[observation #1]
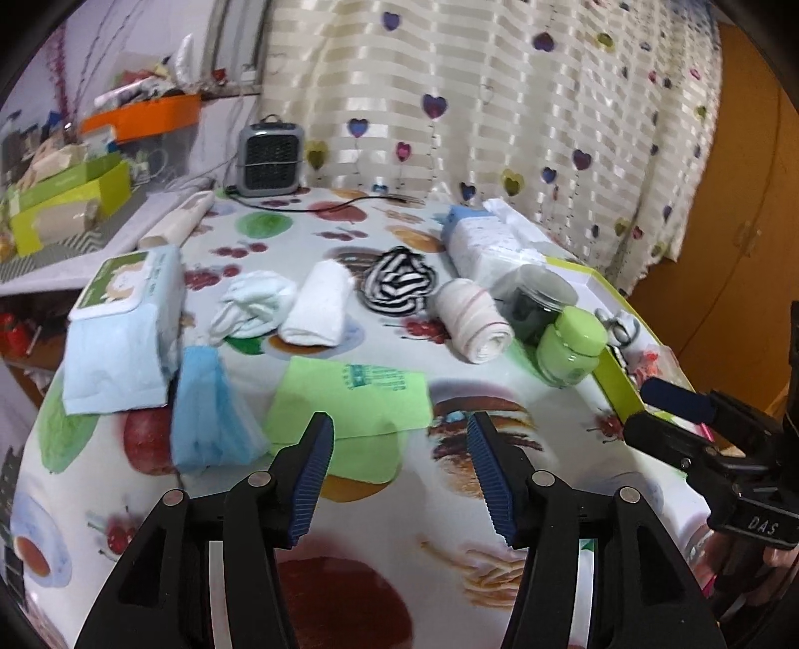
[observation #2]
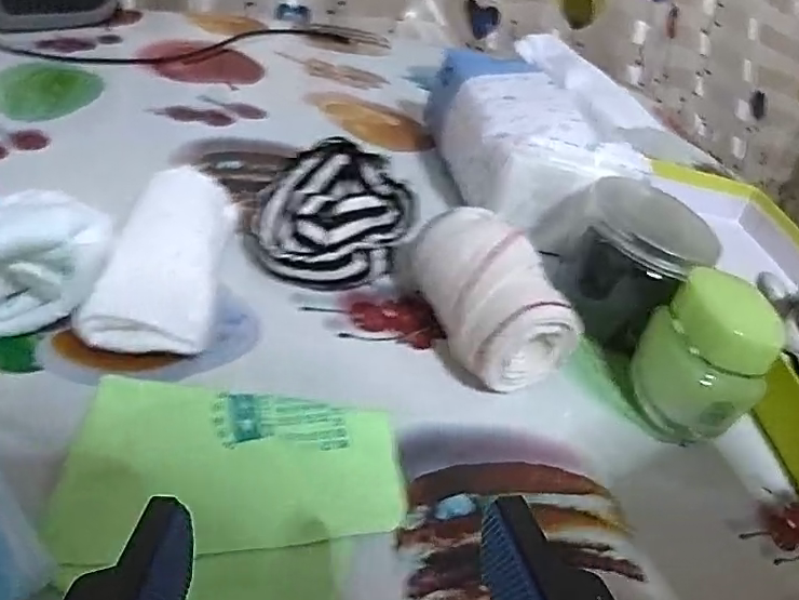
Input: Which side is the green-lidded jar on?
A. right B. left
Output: A.
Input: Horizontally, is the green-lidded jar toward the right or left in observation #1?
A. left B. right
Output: B.
